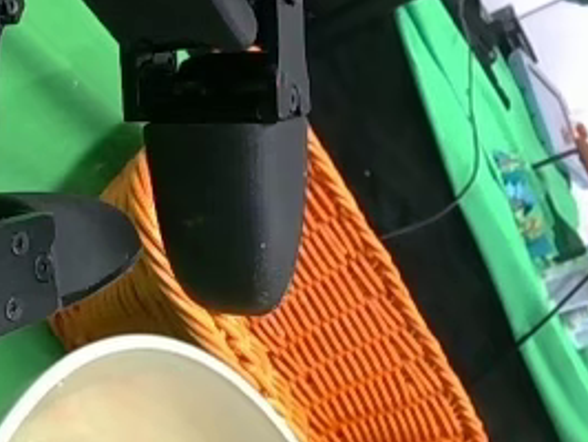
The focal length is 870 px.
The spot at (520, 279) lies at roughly 0.952 m from the camera.
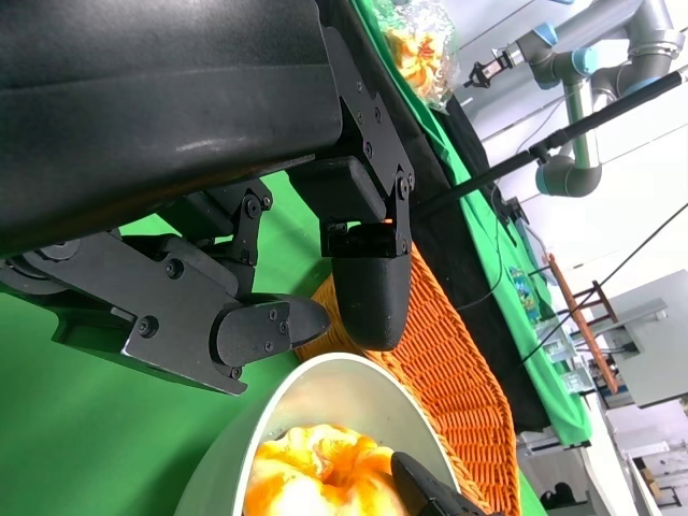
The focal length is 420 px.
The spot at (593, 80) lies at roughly 1.388 m from the camera.
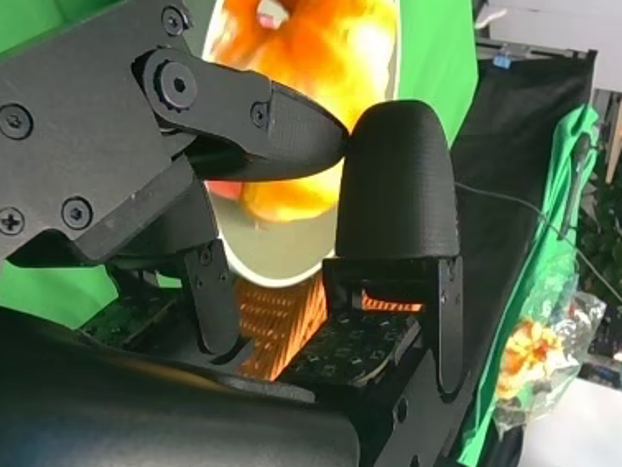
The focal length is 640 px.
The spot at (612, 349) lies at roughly 1.148 m from the camera.
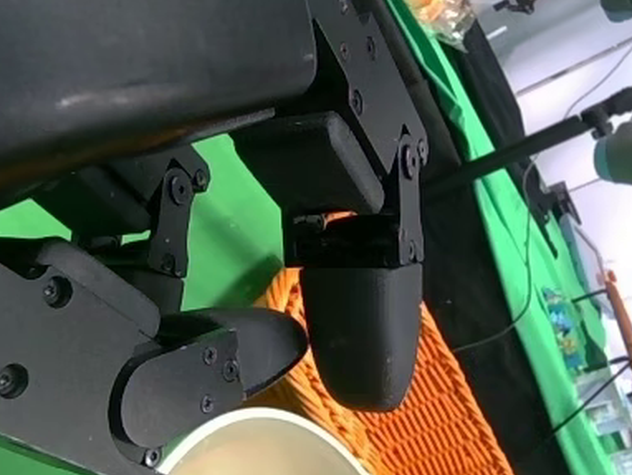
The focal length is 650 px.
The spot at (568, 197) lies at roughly 1.701 m from the camera.
